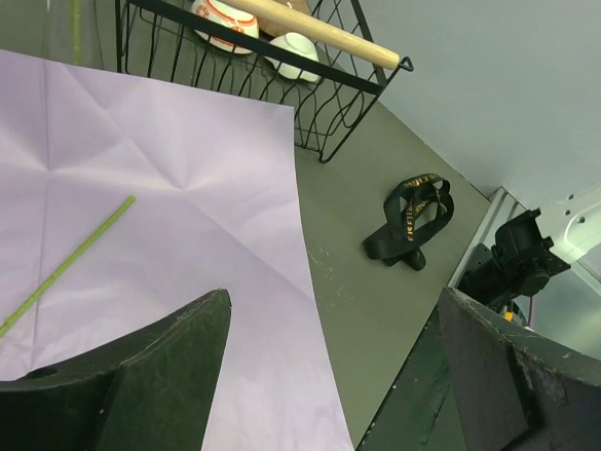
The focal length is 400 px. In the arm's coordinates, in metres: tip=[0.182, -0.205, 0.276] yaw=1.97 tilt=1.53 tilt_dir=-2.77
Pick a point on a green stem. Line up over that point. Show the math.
Green stem: at (10, 321)
Where the gripper would land: (200, 438)
Offset right in the picture ≈ -0.166 m
Offset up in the picture ≈ 0.070 m
Picture right, in the arm's axes = (cos(yaw), sin(yaw)) = (cos(1.97), sin(1.97)) = (-0.389, 0.921)
Picture up, in the arm's axes = (-sin(yaw), cos(yaw)) = (-0.921, -0.389)
Move = offset right * picture right + offset up * picture up = -0.166 * (-0.389, 0.921) + 0.070 * (-0.921, -0.389) = (0.000, -0.180) m
Goal = tip + move = (0.182, -0.205) + (0.000, -0.180) = (0.182, -0.385) m
Distance to move = sqrt(0.000^2 + (-0.180)^2) = 0.180 m
Lined up before moving (within 0.02 m)? 0.180 >= 0.02, so no
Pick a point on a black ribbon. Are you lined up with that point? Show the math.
Black ribbon: at (397, 241)
Where the gripper would land: (200, 438)
Offset right in the picture ≈ 0.221 m
Offset up in the picture ≈ 0.279 m
Picture right, in the arm's axes = (cos(yaw), sin(yaw)) = (cos(1.97), sin(1.97)) = (-0.389, 0.921)
Picture up, in the arm's axes = (-sin(yaw), cos(yaw)) = (-0.921, -0.389)
Move = offset right * picture right + offset up * picture up = 0.221 * (-0.389, 0.921) + 0.279 * (-0.921, -0.389) = (-0.343, 0.095) m
Goal = tip + move = (0.182, -0.205) + (-0.343, 0.095) = (-0.161, -0.110) m
Distance to move = sqrt((-0.343)^2 + 0.095^2) = 0.356 m
Lined up (within 0.02 m)? 0.356 >= 0.02, so no
